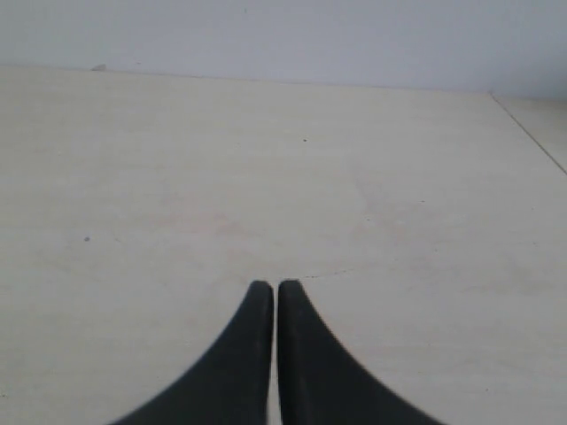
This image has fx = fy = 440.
| the spot at (169, 115) camera depth | 57.2 cm. |
| the spot at (24, 47) camera range | 63.8 cm. |
| the spot at (184, 96) depth | 62.3 cm. |
